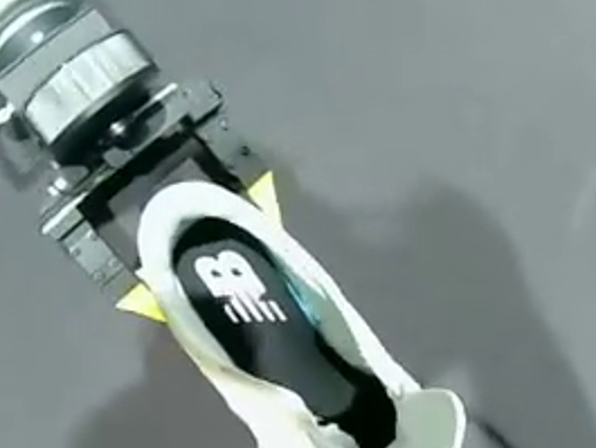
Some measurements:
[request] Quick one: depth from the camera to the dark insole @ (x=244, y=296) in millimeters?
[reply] 285 millimeters
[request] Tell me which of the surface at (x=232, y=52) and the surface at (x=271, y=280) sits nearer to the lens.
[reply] the surface at (x=271, y=280)
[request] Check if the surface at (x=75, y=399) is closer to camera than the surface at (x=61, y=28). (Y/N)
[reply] N
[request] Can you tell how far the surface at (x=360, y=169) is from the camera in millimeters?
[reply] 352 millimeters
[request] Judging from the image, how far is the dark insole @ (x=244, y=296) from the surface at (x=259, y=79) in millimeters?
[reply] 168 millimeters
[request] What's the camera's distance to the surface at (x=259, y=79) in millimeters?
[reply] 353 millimeters
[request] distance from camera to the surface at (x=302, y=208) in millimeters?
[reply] 341 millimeters
